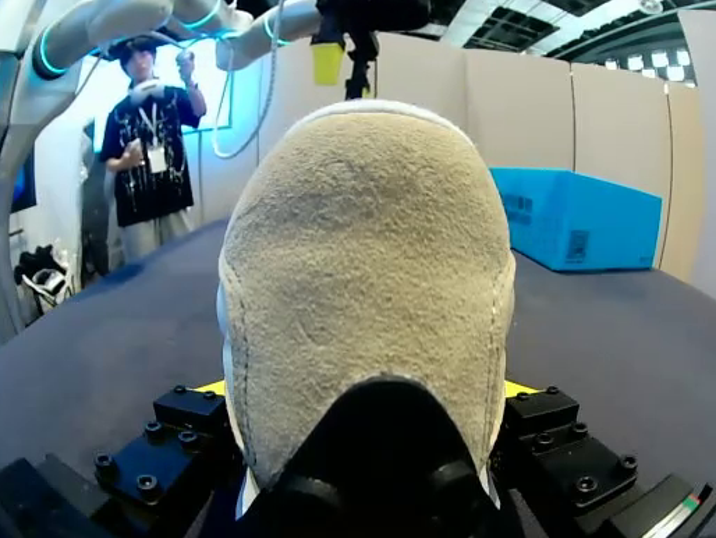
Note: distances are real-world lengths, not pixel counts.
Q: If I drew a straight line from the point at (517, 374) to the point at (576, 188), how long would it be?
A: 29.7 centimeters
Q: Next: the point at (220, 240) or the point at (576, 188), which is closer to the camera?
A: The point at (576, 188)
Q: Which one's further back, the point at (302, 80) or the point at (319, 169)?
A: The point at (302, 80)
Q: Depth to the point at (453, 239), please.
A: 6.5 centimeters
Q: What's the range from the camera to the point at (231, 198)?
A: 178.7 centimeters
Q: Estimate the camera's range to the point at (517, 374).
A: 15.6 centimeters
